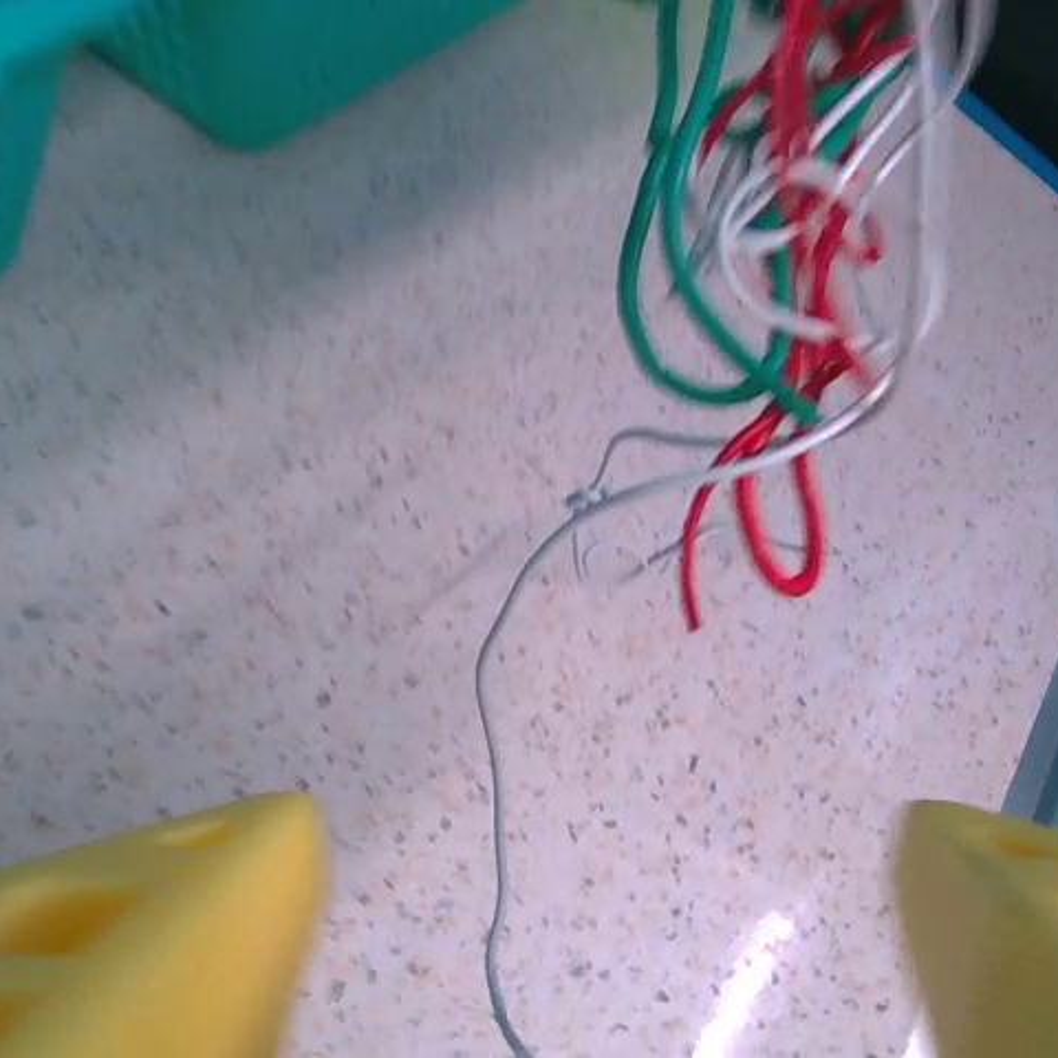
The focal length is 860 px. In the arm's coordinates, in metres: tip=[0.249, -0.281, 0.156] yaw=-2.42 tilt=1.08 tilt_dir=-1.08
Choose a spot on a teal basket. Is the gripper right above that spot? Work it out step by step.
Teal basket: pixel (250, 67)
Spot straight below the gripper: (380, 960)
Error right in the image ≈ -0.084 m
Error up in the image ≈ 0.239 m
Image right, in the arm's axes = (cos(yaw), sin(yaw)) = (cos(-2.42), sin(-2.42)) = (-0.751, -0.661)
Image up, in the arm's axes = (-sin(yaw), cos(yaw)) = (0.661, -0.751)
Move = error right × image right + error up × image up = -0.084 × (-0.751, -0.661) + 0.239 × (0.661, -0.751) = (0.221, -0.124) m
New position = tip + move = (0.249, -0.281) + (0.221, -0.124) = (0.470, -0.405) m
Length of the move = √(0.221² + (-0.124)²) = 0.253 m
Lined up (within 0.02 m)? 0.253 ≥ 0.02, so no
